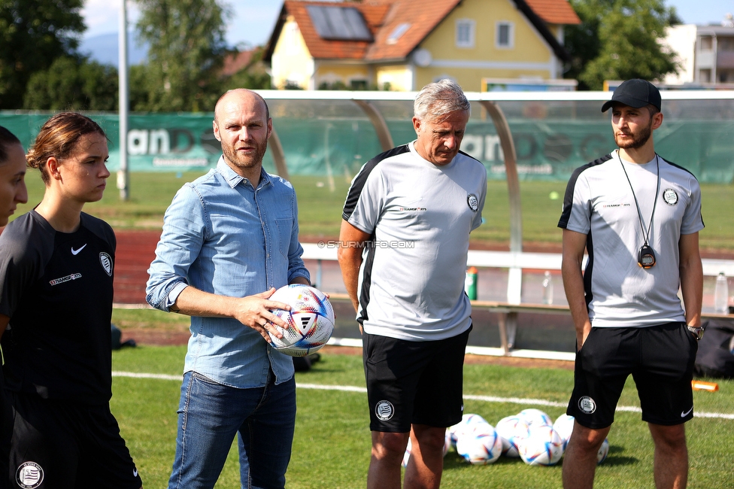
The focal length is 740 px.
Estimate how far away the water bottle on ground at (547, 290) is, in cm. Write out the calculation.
Edge pixels: (548, 270), (548, 304)
True size ≈ 35.9 cm
Apparent size = 304 − 270 = 34 px
Distance from the camera = focal length × true size / apparent size = 740 × 35.9 / 34 = 781.4 cm
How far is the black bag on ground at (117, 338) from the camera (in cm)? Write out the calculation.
Edge pixels: (111, 343), (136, 343)
True size ≈ 26.3 cm
Apparent size = 136 − 111 = 25 px
Distance from the camera = focal length × true size / apparent size = 740 × 26.3 / 25 = 778.5 cm
